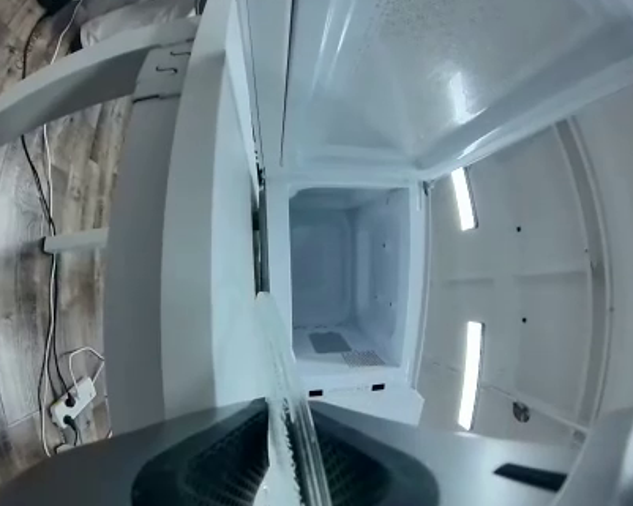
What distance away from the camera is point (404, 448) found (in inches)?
2.25

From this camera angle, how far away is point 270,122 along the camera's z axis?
0.185 metres

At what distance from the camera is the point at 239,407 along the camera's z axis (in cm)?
8.7

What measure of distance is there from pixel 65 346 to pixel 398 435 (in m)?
1.046

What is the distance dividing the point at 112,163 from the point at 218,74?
126.6cm

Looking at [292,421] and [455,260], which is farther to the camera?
[455,260]

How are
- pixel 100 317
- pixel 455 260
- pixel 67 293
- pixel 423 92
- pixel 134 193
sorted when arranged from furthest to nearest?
pixel 455 260
pixel 100 317
pixel 67 293
pixel 423 92
pixel 134 193

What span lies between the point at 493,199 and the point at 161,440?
12.820ft

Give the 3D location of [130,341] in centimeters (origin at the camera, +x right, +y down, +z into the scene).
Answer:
(-9.2, 4.3, 9.2)

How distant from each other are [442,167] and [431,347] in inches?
179.44

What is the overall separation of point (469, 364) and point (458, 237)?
207.0 cm

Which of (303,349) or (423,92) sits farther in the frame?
(303,349)

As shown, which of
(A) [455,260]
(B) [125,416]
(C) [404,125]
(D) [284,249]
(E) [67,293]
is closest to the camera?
(B) [125,416]

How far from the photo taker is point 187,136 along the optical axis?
10.2cm

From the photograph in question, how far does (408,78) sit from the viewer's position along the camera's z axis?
152mm

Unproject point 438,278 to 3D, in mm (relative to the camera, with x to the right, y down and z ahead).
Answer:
(2172, 410, 4108)

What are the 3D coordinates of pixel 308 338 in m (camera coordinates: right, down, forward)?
(-0.014, 0.180, 0.484)

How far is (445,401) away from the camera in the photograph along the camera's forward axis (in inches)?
125.00

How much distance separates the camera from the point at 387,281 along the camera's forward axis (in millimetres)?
470

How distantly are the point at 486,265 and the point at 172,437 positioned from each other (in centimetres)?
393.5

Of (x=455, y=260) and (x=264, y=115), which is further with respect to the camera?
(x=455, y=260)

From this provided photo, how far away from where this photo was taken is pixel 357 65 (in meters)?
0.140

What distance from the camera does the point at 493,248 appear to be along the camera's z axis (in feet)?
9.890
